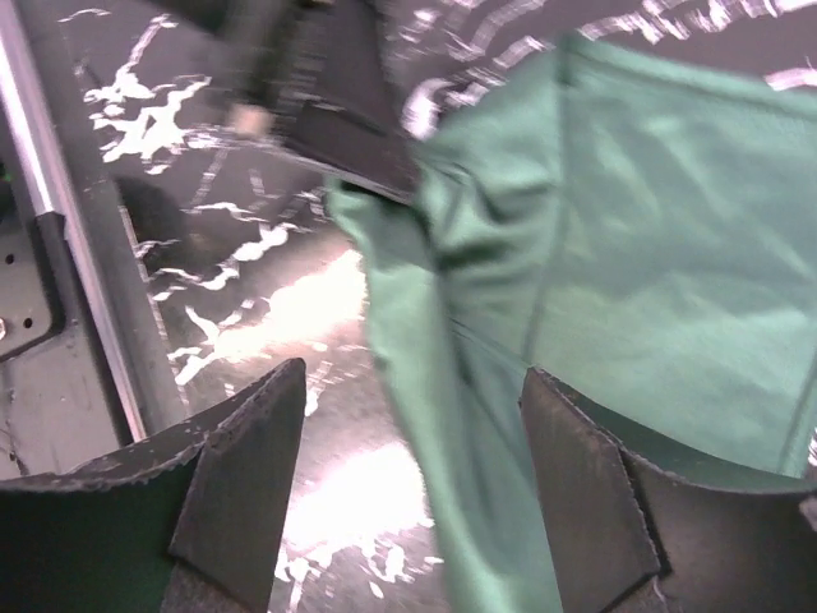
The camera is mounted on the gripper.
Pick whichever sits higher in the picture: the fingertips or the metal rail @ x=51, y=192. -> The metal rail @ x=51, y=192.
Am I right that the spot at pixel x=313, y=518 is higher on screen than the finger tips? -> No.
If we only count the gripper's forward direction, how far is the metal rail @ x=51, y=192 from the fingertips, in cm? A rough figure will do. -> 16 centimetres.
